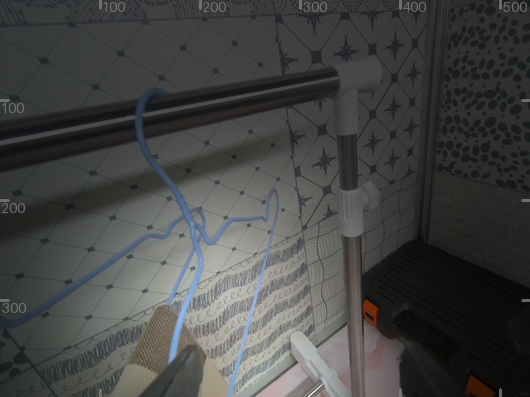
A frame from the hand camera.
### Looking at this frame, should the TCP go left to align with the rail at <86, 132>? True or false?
true

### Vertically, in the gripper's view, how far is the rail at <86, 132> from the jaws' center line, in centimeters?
Shift 5.5 centimetres up to line up.

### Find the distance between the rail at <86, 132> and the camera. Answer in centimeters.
Its depth is about 14.5 centimetres.

